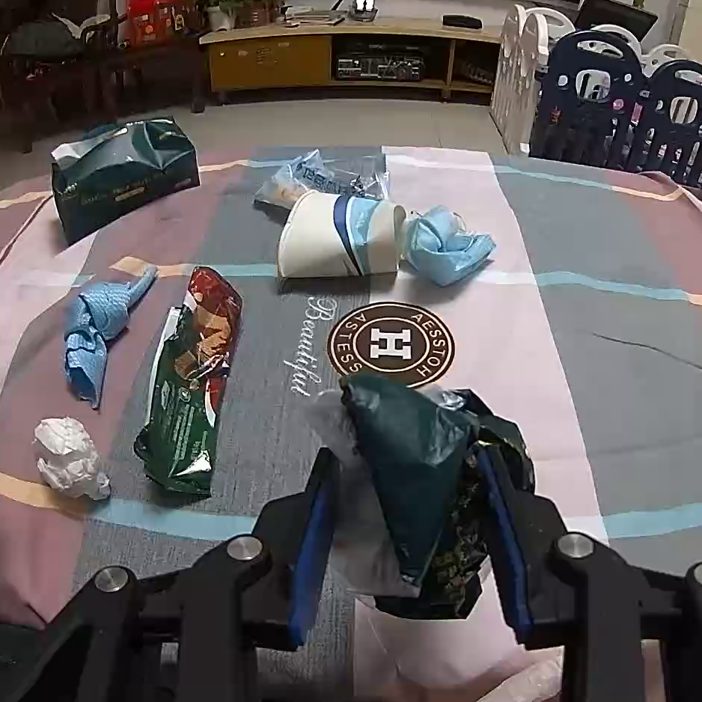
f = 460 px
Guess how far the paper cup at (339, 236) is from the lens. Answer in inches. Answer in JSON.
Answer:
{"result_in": 12.6}
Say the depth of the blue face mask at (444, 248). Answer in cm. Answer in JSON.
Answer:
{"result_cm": 32.2}
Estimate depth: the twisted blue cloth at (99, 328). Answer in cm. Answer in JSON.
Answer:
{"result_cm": 26.4}
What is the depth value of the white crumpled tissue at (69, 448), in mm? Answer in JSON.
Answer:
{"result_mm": 184}
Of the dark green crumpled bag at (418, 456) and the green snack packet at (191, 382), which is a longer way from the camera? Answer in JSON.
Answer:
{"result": "green snack packet"}
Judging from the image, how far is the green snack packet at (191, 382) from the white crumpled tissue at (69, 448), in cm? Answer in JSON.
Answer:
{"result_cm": 8.2}
